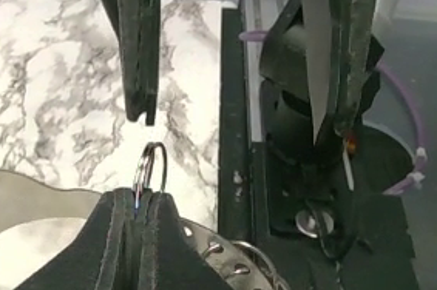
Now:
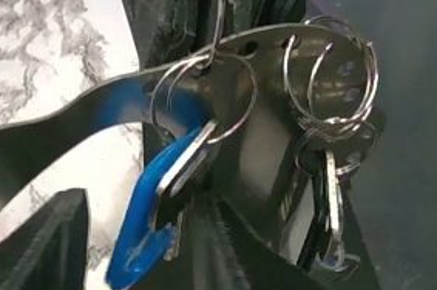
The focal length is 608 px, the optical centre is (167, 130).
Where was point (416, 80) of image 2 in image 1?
out of view
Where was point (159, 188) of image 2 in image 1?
moved
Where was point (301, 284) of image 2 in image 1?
on the gripper
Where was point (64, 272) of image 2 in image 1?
on the gripper
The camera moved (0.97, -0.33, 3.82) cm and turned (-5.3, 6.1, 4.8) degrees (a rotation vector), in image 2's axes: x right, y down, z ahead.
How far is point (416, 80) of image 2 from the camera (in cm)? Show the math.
Match in image 1: out of view, so can't triangulate
Estimated depth ~ 55.5 cm
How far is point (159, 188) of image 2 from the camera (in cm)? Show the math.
Match in image 1: it moved, so can't triangulate
Estimated depth ~ 12.3 cm
